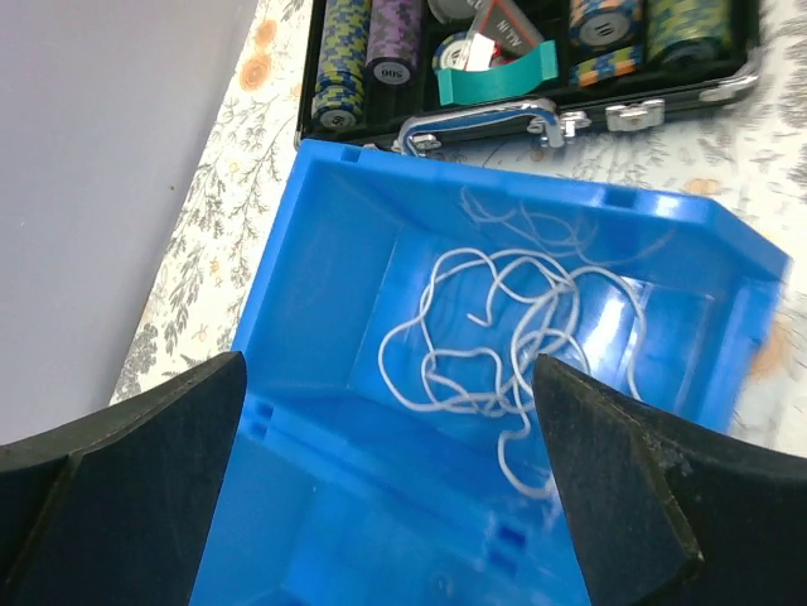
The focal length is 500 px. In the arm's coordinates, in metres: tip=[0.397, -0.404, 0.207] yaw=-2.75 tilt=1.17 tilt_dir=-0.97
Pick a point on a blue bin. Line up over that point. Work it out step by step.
Blue bin: pixel (320, 434)
Where the gripper would land: (517, 398)
Gap right in the picture ≈ -0.073 m
Gap up in the picture ≈ -0.021 m
Picture right, in the arm's axes = (cos(yaw), sin(yaw)) = (cos(-2.75), sin(-2.75)) = (-0.924, -0.382)
Picture up, in the arm's axes = (-sin(yaw), cos(yaw)) = (0.382, -0.924)
Move = gap right * picture right + gap up * picture up = -0.073 * (-0.924, -0.382) + (-0.021) * (0.382, -0.924) = (0.059, 0.047) m
Goal = tip + move = (0.397, -0.404) + (0.059, 0.047) = (0.456, -0.357) m
Length of the move = sqrt(0.059^2 + 0.047^2) = 0.075 m
Lined up before the move (within 0.02 m)? 0.075 >= 0.02, so no
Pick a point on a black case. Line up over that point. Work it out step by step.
Black case: pixel (407, 120)
Where the gripper would land: (517, 398)
Gap right in the picture ≈ -0.047 m
Gap up in the picture ≈ 0.173 m
Picture right, in the arm's axes = (cos(yaw), sin(yaw)) = (cos(-2.75), sin(-2.75)) = (-0.924, -0.382)
Picture up, in the arm's axes = (-sin(yaw), cos(yaw)) = (0.382, -0.924)
Move = gap right * picture right + gap up * picture up = -0.047 * (-0.924, -0.382) + 0.173 * (0.382, -0.924) = (0.110, -0.142) m
Goal = tip + move = (0.397, -0.404) + (0.110, -0.142) = (0.507, -0.546) m
Length of the move = sqrt(0.110^2 + (-0.142)^2) = 0.180 m
Lined up before the move (within 0.02 m)? 0.180 >= 0.02, so no
